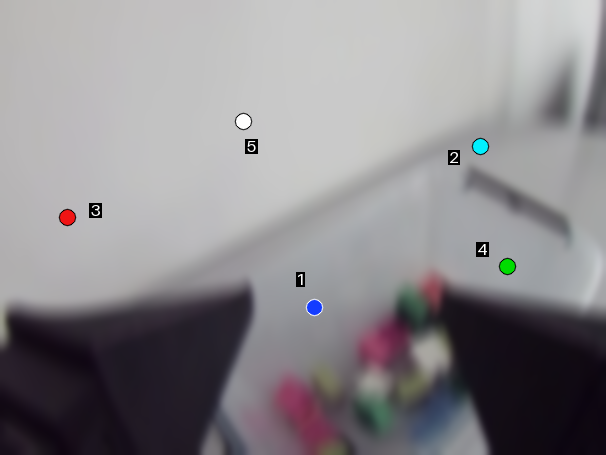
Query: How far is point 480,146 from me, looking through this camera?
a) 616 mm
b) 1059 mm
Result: a) 616 mm
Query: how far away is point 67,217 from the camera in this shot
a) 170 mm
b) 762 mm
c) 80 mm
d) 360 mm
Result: d) 360 mm
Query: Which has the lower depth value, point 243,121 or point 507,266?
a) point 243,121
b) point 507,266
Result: b) point 507,266
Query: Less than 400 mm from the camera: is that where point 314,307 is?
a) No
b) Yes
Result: b) Yes
